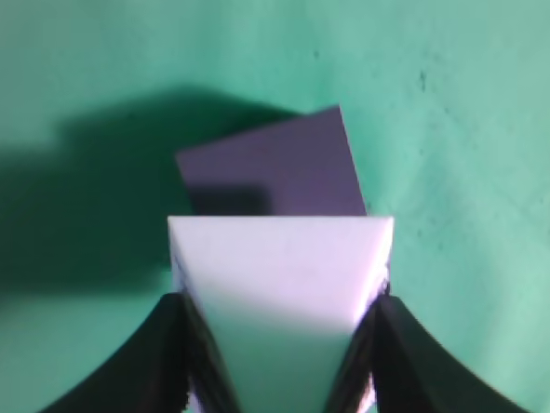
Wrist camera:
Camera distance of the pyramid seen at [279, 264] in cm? 11.2 cm.
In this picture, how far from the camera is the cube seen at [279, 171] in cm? I'd say 15.2 cm.
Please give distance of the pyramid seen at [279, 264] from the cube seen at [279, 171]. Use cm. 4.8 cm or so.
